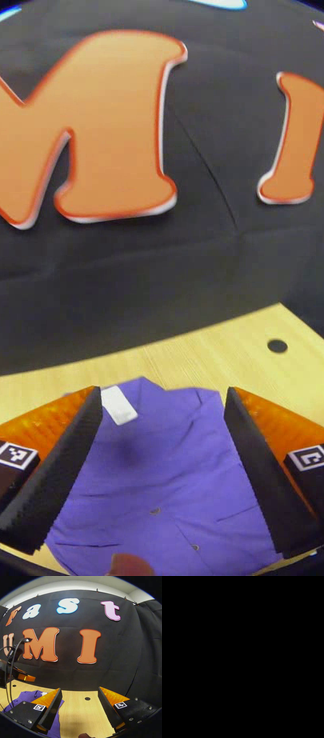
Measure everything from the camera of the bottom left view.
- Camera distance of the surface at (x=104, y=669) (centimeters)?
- ~60.4 centimeters
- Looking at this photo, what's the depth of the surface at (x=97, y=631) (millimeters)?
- ~498 millimeters
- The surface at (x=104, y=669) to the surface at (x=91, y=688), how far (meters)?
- ~0.272 meters
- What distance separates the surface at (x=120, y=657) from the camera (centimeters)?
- ~56.8 centimeters
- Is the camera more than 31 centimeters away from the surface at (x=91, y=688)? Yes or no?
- yes
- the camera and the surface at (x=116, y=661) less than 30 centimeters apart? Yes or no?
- no
